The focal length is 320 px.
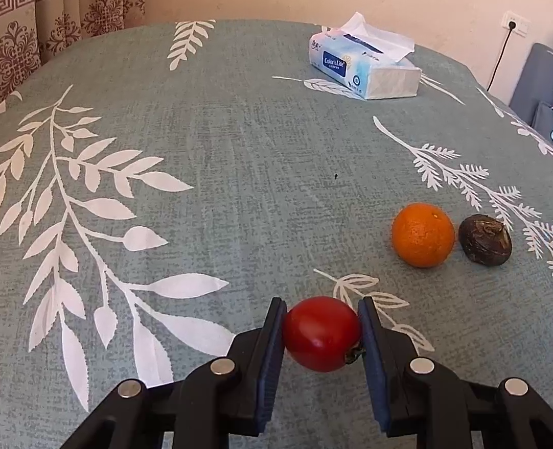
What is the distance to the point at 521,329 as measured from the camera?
145mm

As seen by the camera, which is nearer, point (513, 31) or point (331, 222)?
point (331, 222)

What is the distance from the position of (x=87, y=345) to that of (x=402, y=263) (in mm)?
183

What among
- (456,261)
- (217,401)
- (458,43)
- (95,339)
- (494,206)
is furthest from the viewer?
(458,43)

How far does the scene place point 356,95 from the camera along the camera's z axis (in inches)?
13.00

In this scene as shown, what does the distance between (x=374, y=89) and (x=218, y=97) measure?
0.169 meters

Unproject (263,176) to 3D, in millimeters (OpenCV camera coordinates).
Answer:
(-10, -34, 222)

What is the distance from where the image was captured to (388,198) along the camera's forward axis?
218 millimetres

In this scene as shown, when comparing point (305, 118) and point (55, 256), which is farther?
point (305, 118)

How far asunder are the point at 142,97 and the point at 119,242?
187 mm

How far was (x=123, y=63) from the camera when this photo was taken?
0.353 metres

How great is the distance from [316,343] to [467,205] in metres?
0.192

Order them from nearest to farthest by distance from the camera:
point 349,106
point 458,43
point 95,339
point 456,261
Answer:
1. point 95,339
2. point 456,261
3. point 349,106
4. point 458,43

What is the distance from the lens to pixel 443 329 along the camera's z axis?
14.9cm

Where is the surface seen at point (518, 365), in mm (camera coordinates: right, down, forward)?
(137, 83, 129)

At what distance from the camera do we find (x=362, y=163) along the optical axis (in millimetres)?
243

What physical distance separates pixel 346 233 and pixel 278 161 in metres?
0.080

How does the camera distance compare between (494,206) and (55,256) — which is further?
(494,206)

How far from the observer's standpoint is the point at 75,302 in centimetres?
14.2

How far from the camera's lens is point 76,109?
271mm

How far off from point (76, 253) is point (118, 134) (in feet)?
0.412

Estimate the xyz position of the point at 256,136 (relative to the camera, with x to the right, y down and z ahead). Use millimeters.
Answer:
(-17, -73, 255)

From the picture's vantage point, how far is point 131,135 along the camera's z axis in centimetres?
24.5
